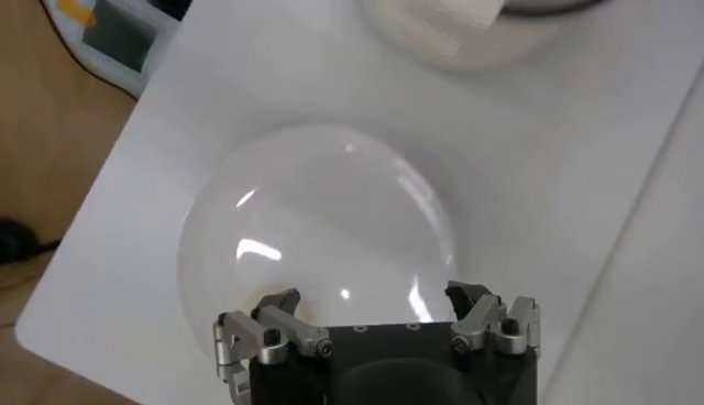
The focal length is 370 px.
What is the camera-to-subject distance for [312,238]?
0.432 metres

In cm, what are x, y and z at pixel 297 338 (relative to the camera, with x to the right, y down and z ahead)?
(-2.4, 5.4, 14.8)

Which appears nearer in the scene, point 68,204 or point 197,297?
point 197,297

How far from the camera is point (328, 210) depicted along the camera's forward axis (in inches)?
16.96

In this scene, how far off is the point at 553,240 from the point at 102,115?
123.4 centimetres

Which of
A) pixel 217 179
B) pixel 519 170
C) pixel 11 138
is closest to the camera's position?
pixel 217 179

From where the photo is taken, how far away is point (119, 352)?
1.384ft

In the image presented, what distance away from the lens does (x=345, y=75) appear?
439 mm

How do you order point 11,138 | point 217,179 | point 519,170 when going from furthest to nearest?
point 11,138
point 519,170
point 217,179

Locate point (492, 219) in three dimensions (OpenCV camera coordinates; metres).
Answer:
(0.168, 0.016, 0.450)

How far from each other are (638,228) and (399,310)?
31.2cm

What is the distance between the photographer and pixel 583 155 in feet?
1.494

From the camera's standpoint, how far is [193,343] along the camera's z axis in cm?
42.7

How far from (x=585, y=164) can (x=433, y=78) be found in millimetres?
219

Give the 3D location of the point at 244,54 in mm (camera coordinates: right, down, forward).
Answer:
(-132, -180, 430)

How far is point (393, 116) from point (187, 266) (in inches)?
11.83

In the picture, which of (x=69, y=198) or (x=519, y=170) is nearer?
(x=519, y=170)

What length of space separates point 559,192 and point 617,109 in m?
0.130

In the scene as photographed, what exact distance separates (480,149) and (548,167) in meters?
0.090

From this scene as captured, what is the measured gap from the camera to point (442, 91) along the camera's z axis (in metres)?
0.447

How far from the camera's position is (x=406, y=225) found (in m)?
0.432

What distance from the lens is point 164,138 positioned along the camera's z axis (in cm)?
42.3

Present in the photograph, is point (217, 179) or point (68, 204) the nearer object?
point (217, 179)
